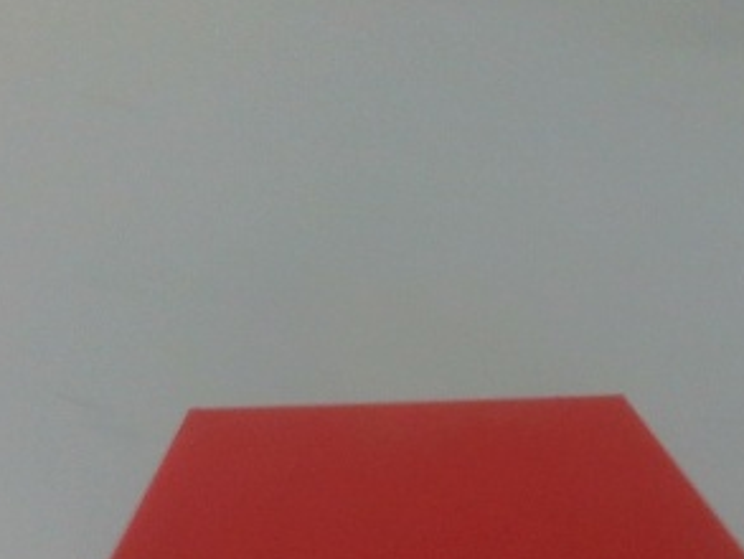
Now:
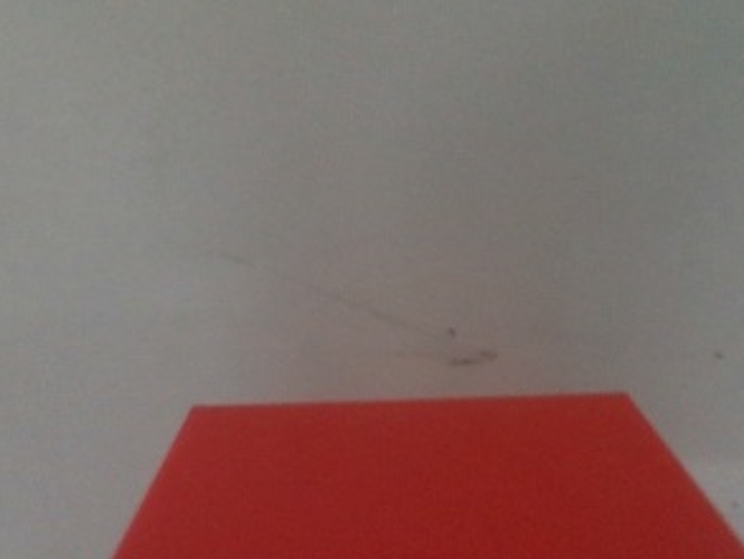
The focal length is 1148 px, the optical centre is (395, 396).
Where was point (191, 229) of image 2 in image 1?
out of view
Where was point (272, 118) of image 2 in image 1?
out of view
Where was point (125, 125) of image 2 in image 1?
out of view
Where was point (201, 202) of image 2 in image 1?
out of view
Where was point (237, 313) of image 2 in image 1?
out of view
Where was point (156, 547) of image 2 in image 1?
on the gripper
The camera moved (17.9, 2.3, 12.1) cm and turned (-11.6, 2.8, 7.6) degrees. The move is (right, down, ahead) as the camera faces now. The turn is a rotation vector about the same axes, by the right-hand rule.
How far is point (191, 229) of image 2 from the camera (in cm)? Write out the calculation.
In image 1: out of view, so can't triangulate
Estimated depth ~ 14.9 cm
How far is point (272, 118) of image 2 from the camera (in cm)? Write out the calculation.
In image 1: out of view, so can't triangulate
Estimated depth ~ 14.6 cm
